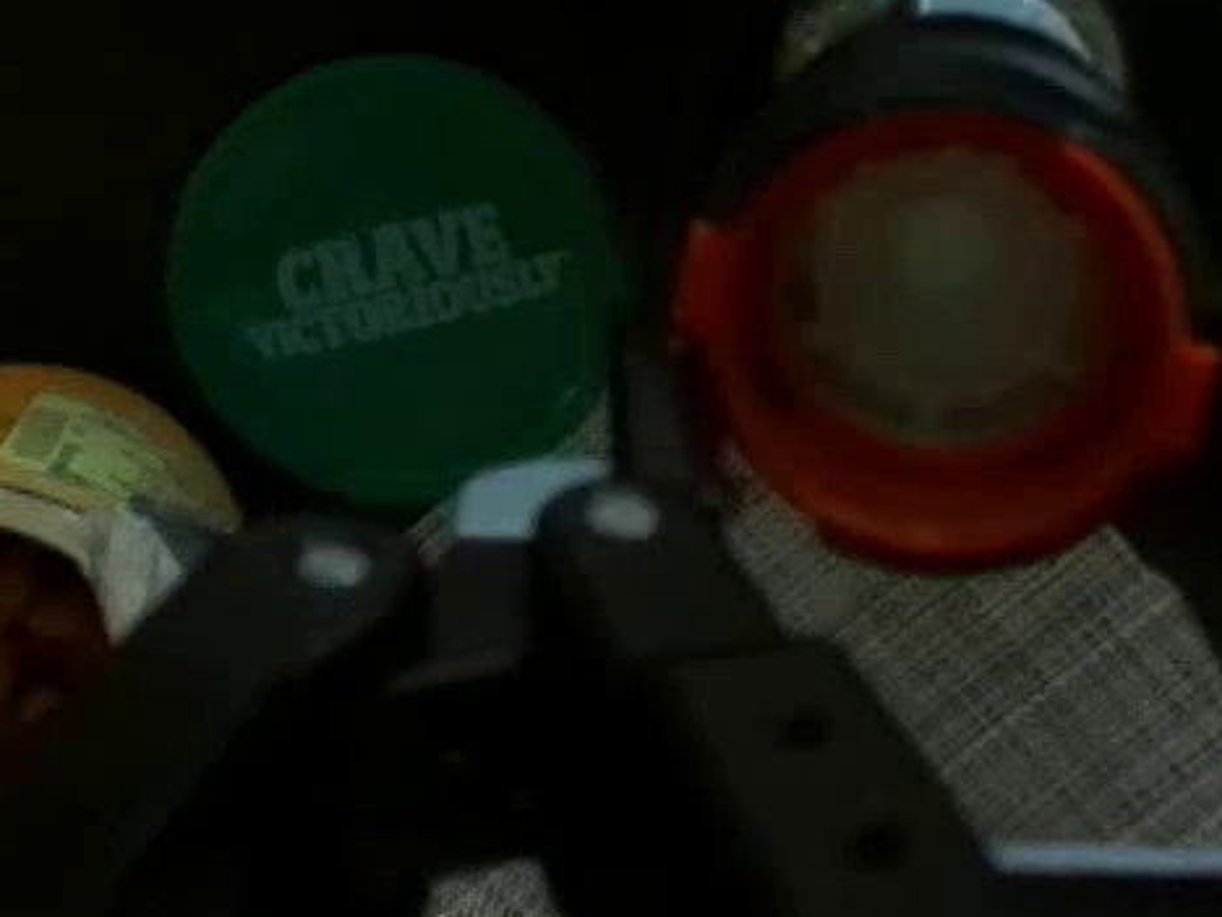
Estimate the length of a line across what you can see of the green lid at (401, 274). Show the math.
Physical size ~ 8.9 cm
Edge pixels: (186, 370), (599, 187)
Size in the image = sqrt((599 - 186)**2 + (370 - 187)**2) = 452 px
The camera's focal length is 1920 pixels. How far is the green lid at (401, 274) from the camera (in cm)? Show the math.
Depth = focal length * physical size / size in the image = 1920 * 8.9 / 452 = 37.8 cm
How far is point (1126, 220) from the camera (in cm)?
15.4
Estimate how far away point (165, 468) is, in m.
0.36
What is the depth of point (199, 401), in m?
0.38
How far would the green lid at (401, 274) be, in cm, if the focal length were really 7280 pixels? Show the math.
Depth = focal length * physical size / size in the image = 7280 * 8.9 / 452 = 143.3 cm
